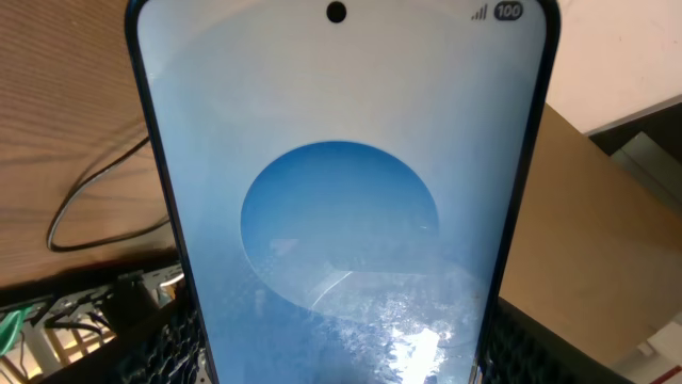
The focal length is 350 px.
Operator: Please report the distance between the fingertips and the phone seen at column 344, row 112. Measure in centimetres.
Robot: Around 5.7 centimeters.
